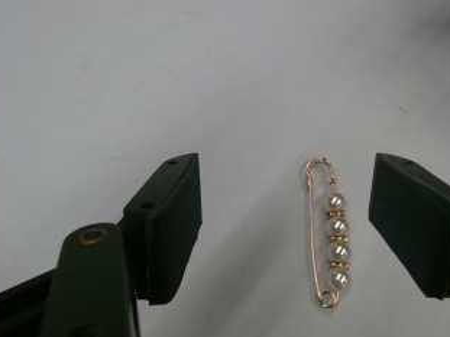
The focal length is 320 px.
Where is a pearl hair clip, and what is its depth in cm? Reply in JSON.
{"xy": [339, 252], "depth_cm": 15.6}
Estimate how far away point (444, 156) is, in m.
0.190
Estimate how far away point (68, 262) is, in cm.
6.2
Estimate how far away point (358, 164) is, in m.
0.179
